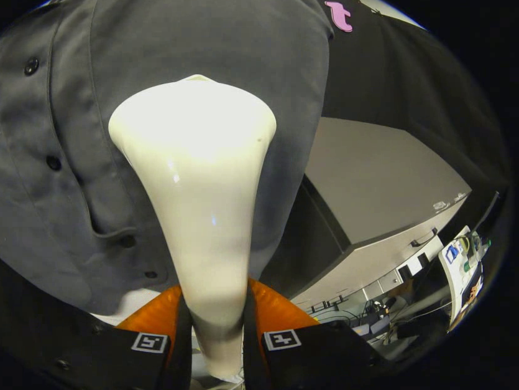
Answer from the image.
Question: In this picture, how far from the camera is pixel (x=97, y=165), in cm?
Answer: 12.0

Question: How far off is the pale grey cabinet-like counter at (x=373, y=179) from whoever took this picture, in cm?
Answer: 24.9

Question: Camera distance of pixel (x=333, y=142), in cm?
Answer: 32.9

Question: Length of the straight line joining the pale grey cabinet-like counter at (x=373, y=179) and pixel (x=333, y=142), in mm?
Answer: 118

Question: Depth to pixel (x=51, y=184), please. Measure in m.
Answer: 0.103

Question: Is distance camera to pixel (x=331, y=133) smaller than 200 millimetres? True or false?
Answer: False.

